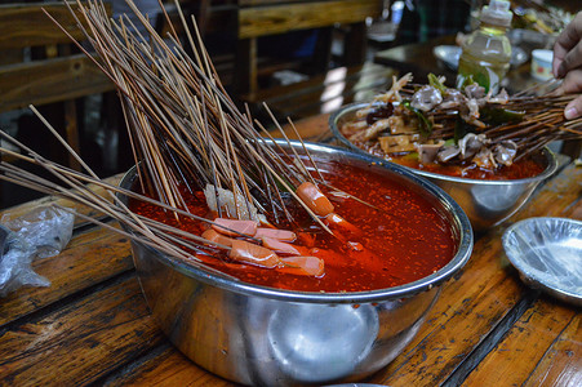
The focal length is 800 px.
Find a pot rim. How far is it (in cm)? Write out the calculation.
Pixel: (349, 296)
Edge pixels: (132, 241), (472, 236)
Span in the image = √((472 - 132)² + (241 - 236)²) = 340 px
Physical span ≈ 28.5 cm
Depth = focal length · physical span / span in the image = 800 · 28.5 / 340 = 67.1 cm
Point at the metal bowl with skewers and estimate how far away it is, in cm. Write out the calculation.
Pixel: (461, 142)
Edge pixels: (332, 116), (556, 160)
Span in the image = √((556 - 332)² + (160 - 116)²) = 228 px
Physical span ≈ 26.5 cm
Depth = focal length · physical span / span in the image = 800 · 26.5 / 228 = 93.0 cm
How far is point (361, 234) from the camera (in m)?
0.75
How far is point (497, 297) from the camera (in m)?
0.82
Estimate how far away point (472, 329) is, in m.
0.77
